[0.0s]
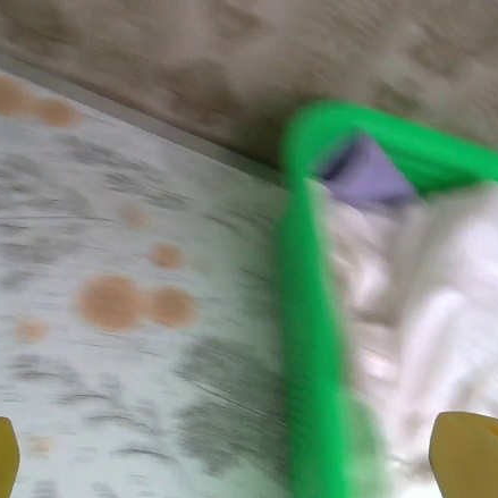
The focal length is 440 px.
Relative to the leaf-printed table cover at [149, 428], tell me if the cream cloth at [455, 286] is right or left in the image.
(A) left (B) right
B
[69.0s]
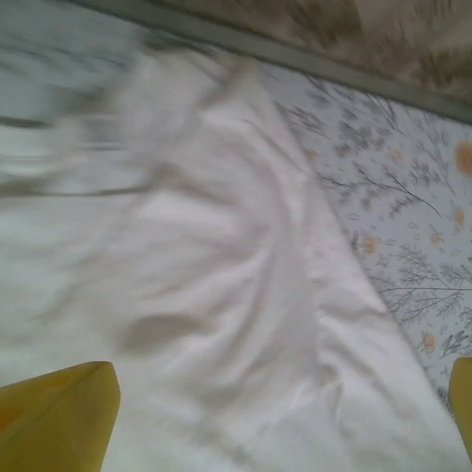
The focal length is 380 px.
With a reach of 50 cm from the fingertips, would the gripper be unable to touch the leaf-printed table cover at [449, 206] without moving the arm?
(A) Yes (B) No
B
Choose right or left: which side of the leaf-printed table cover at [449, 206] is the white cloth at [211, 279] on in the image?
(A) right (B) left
B
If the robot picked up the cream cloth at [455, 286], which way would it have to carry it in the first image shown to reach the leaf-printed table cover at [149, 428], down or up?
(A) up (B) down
B
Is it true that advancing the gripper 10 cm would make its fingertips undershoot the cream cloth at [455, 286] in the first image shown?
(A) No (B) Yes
B
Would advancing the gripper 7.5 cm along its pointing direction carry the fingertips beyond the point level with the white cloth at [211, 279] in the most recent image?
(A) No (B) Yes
A
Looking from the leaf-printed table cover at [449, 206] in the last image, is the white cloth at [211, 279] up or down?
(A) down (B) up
A
